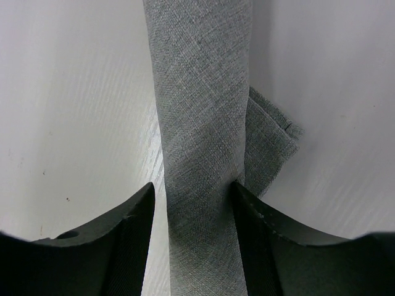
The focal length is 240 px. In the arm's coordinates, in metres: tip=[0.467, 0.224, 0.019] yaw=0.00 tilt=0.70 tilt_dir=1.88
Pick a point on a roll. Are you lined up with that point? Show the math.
Roll: at (200, 111)
Going straight down, the gripper lands at: (193, 182)
Offset right in the picture ≈ 0.010 m
Offset up in the picture ≈ 0.044 m
Picture right, in the arm's axes = (cos(yaw), sin(yaw)) = (cos(0.00), sin(0.00)) = (1.000, 0.000)
Picture up, in the arm's axes = (-sin(yaw), cos(yaw)) = (0.000, 1.000)
Move = offset right × picture right + offset up × picture up = 0.010 × (1.000, 0.000) + 0.044 × (0.000, 1.000) = (0.010, 0.044) m
New position = tip + move = (0.467, 0.224) + (0.010, 0.044) = (0.477, 0.268) m
Length of the move = √(0.010² + 0.044²) = 0.045 m
Lined up (within 0.02 m)? 0.045 ≥ 0.02, so no
